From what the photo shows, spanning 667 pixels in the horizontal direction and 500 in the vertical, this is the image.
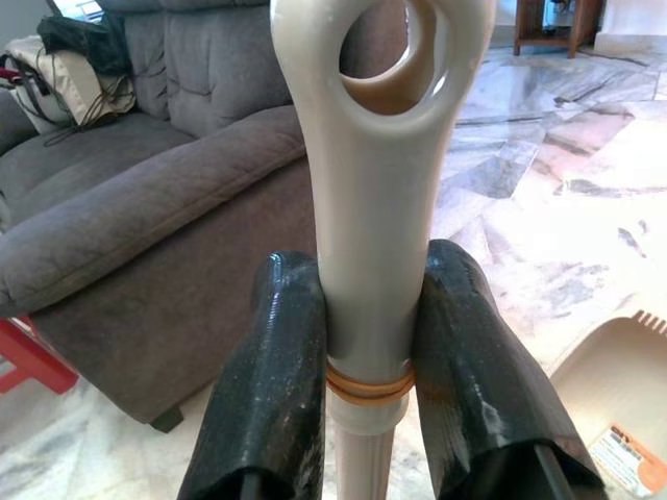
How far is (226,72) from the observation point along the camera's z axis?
915 mm

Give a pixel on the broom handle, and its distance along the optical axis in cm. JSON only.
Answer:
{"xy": [379, 156], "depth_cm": 6.1}

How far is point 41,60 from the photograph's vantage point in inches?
52.27

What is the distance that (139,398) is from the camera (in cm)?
82.1

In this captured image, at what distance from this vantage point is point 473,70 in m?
0.064

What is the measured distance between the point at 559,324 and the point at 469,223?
432 millimetres

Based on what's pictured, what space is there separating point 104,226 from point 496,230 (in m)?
1.020

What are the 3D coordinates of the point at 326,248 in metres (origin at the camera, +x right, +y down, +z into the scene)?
(-0.002, 0.000, 0.076)

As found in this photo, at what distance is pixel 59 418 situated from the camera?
106.2cm

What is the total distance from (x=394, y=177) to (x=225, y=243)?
0.771m

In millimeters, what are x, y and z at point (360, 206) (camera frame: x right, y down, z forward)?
(4, -6, 67)

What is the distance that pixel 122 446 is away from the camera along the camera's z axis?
96.1cm

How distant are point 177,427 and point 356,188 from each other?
3.473 feet

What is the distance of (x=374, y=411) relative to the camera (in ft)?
0.327

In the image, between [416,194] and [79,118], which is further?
[79,118]

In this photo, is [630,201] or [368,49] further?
[630,201]

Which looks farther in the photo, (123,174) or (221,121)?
(221,121)

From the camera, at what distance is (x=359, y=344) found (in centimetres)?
8.6
